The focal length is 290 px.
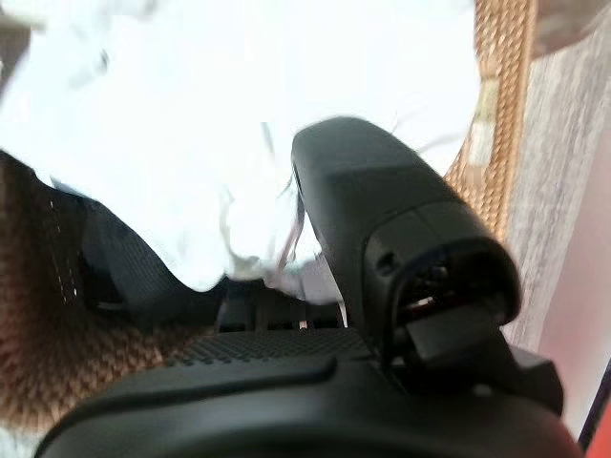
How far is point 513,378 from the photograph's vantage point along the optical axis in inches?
1.86

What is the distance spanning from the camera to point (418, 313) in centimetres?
5.1

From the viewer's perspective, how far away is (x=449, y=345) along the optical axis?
0.153ft

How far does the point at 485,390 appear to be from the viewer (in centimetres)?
4.7

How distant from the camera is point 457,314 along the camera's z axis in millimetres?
50

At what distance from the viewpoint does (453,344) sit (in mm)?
47

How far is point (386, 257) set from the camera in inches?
1.97

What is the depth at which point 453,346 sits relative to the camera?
46 millimetres
